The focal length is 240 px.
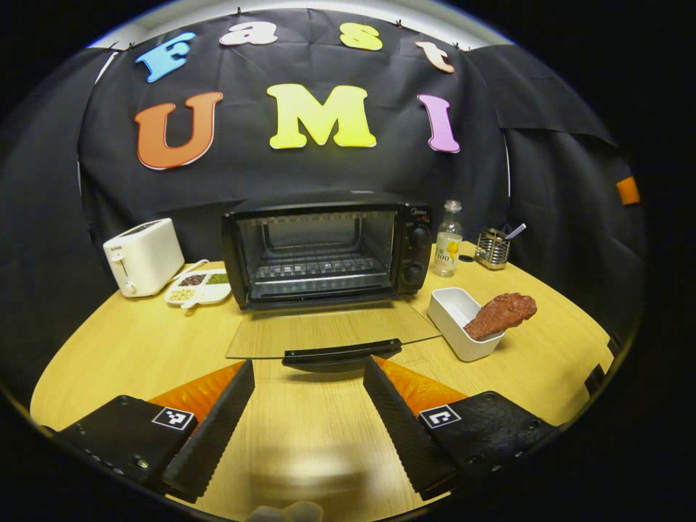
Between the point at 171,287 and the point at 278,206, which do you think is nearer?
the point at 278,206

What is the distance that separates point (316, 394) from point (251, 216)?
0.272 m

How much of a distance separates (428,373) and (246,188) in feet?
2.136

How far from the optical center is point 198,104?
0.436 meters

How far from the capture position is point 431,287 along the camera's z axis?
0.446 meters

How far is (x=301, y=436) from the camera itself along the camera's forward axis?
159mm

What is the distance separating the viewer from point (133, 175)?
16.40 inches

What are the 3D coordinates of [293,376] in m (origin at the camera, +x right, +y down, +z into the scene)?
(-0.061, 0.158, 0.241)

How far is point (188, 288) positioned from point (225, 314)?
133 millimetres

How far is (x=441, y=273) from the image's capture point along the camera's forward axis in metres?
0.480

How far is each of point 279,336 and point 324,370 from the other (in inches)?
4.75

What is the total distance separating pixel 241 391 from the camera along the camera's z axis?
4.13 inches

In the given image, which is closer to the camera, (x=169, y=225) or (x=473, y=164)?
(x=169, y=225)

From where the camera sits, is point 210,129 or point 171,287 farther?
point 210,129

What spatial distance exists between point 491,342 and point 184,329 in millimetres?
454

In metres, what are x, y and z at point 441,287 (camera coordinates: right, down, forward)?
(0.193, 0.059, 0.443)

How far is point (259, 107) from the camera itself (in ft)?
1.707

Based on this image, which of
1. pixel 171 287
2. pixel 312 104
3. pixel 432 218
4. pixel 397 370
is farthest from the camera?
pixel 312 104

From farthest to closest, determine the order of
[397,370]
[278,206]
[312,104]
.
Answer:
[312,104] > [278,206] > [397,370]

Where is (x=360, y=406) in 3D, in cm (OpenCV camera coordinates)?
(2.1, 17.4, 20.2)

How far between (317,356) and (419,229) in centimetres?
24.9

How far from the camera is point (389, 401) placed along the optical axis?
97 mm

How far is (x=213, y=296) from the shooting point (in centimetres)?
37.6
